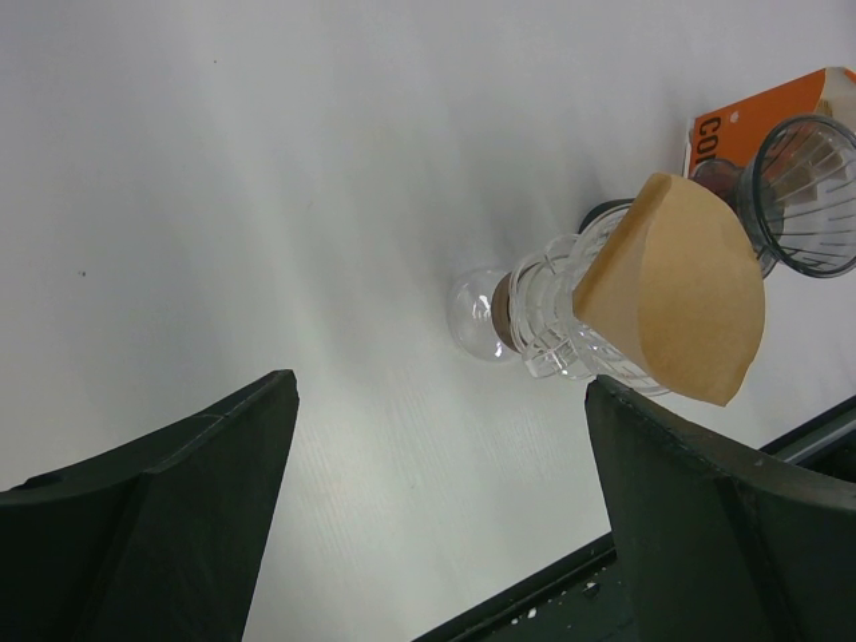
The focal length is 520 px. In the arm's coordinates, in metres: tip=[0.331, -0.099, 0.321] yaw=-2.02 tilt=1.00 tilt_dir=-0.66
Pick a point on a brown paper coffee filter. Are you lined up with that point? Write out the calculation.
Brown paper coffee filter: pixel (670, 290)
Spot straight below the gripper: (334, 377)
Gap right in the picture ~ 0.133 m
Gap up in the picture ~ 0.043 m
Picture right, in the arm's axes = (cos(yaw), sin(yaw)) = (cos(-2.02), sin(-2.02)) = (-0.434, -0.901)
Picture up, in the arm's axes = (-sin(yaw), cos(yaw)) = (0.901, -0.434)
Move = gap right * picture right + gap up * picture up = 0.133 * (-0.434, -0.901) + 0.043 * (0.901, -0.434) = (-0.019, -0.138) m
Target = tip + move = (0.331, -0.099) + (-0.019, -0.138) = (0.312, -0.237) m
Distance to move = sqrt((-0.019)**2 + (-0.138)**2) = 0.139 m
Lined up (within 0.02 m)? 0.139 >= 0.02, so no
